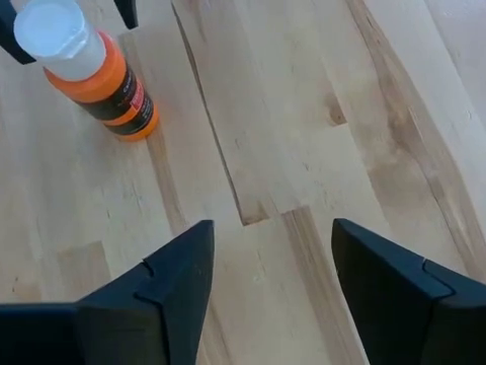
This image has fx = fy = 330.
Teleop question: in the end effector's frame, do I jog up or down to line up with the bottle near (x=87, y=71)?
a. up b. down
a
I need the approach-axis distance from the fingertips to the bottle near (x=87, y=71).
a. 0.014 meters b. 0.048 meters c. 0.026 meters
b
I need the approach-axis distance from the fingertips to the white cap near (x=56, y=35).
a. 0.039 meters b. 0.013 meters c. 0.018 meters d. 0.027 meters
a
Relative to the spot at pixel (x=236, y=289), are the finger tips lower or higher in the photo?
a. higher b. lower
a
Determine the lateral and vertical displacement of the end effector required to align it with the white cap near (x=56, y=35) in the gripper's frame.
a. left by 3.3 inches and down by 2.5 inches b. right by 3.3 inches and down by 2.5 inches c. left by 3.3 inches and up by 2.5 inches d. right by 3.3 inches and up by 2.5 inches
c
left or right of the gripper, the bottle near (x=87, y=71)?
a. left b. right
a
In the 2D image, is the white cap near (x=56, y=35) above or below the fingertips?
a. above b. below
a
